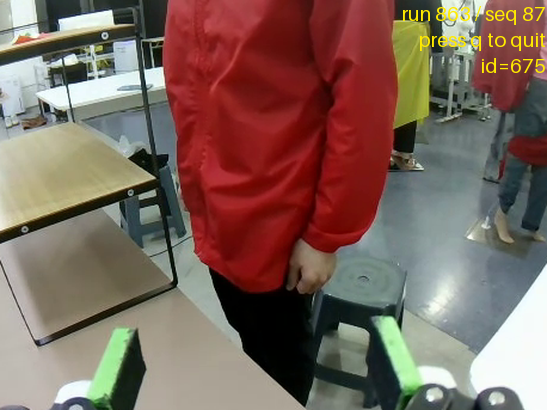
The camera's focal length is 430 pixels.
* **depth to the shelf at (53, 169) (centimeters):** 54.2
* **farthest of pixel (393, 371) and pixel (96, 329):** pixel (96, 329)
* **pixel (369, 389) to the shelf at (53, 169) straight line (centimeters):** 116.1
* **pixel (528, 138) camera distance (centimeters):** 187.3
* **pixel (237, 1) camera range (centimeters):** 56.0
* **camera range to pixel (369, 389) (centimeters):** 128.2
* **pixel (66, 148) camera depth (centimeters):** 61.3
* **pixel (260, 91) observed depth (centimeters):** 58.9
